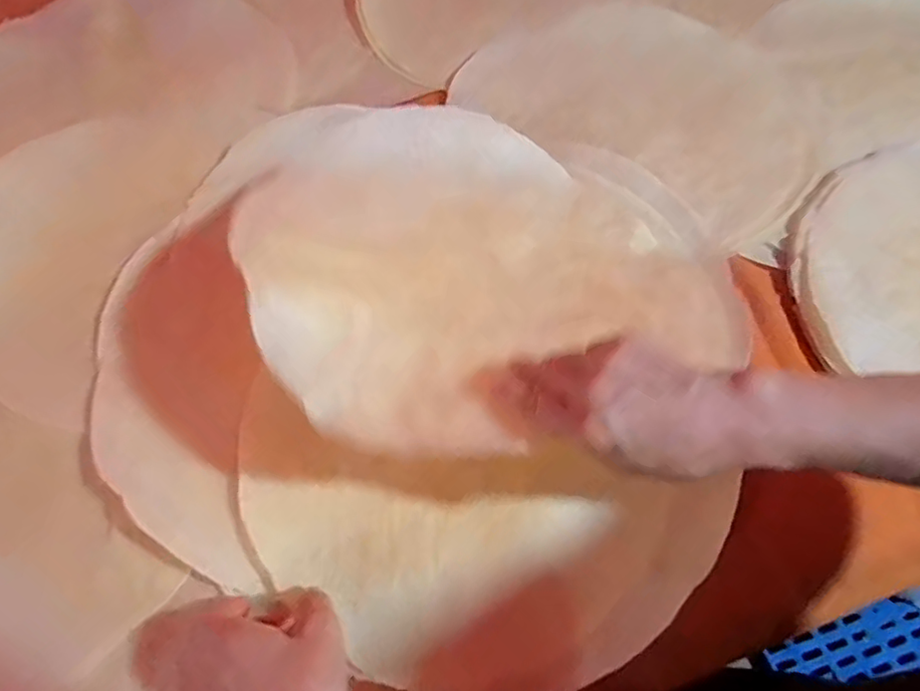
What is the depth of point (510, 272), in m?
0.436
